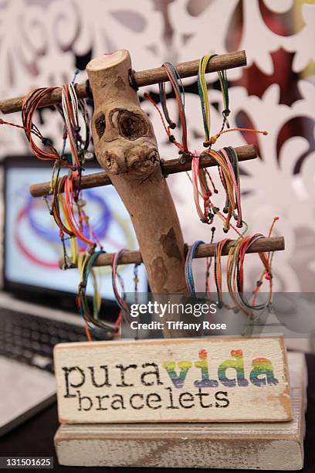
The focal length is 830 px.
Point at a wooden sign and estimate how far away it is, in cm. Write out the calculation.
Location: (172, 382)
Edges: (56, 379), (288, 382)
Size in pixels = √((288 − 56)² + (382 − 379)²) = 232 px
Real size ≈ 25.7 cm
Depth = focal length × real size / size in pixels = 830 × 25.7 / 232 = 91.9 cm
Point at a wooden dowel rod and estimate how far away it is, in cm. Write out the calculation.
Location: (167, 169)
Edges: (29, 191), (255, 152)
Size in pixels = √((255 − 29)² + (191 − 152)²) = 229 px
Real size ≈ 25.3 cm
Depth = focal length × real size / size in pixels = 830 × 25.3 / 229 = 91.7 cm
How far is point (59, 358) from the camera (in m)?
0.943
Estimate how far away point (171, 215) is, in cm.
94.4
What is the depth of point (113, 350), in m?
0.930
